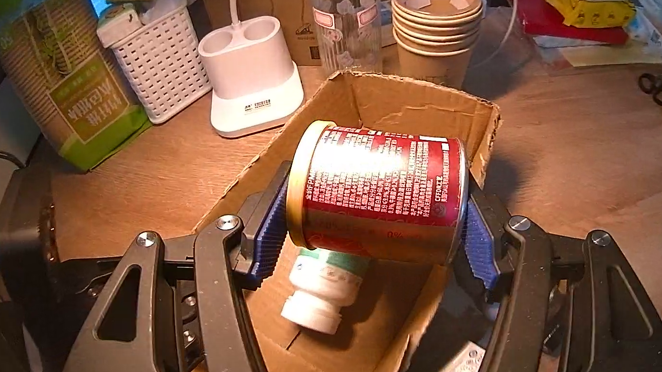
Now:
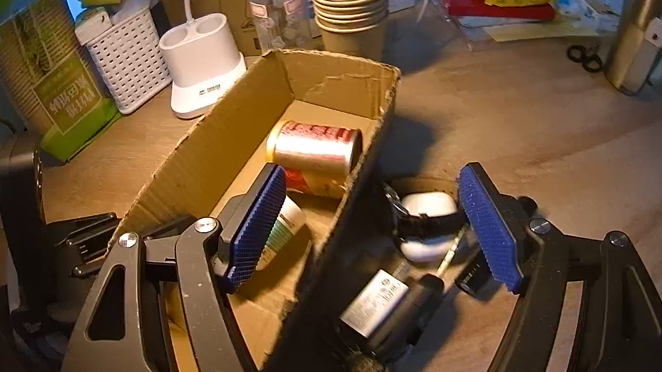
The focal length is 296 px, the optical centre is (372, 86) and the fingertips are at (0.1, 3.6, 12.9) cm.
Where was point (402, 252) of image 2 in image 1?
[486, 315]
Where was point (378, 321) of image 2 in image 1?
out of view
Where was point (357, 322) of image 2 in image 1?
out of view
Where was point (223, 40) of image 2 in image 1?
[275, 48]
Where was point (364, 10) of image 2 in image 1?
[455, 32]
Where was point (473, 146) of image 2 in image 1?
[555, 190]
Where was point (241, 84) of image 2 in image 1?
[304, 114]
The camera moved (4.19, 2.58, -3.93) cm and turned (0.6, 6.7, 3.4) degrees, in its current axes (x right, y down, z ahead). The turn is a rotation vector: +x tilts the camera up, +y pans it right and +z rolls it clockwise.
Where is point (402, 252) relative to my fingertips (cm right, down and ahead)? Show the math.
In image 1: (486, 315)
Lens distortion: too large to triangulate
Depth by eye ≈ 18.3 cm
Right of the camera ≈ 2.1 cm
Down from the camera ≈ 11.6 cm
Offset = (right, down, depth) − fingertips = (2.1, 11.6, 18.3) − (0.1, 3.6, 12.9) = (2.0, 8.0, 5.4) cm
If I closed now, would that point be between the fingertips? no
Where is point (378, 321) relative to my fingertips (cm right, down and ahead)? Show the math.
In image 1: out of view, so can't triangulate
Depth by eye ≈ 12.8 cm
Right of the camera ≈ 0.3 cm
Down from the camera ≈ 13.3 cm
Offset = (right, down, depth) − fingertips = (0.3, 13.3, 12.8) − (0.1, 3.6, 12.9) = (0.2, 9.7, -0.1) cm
If I closed now, would that point be between the fingertips? no
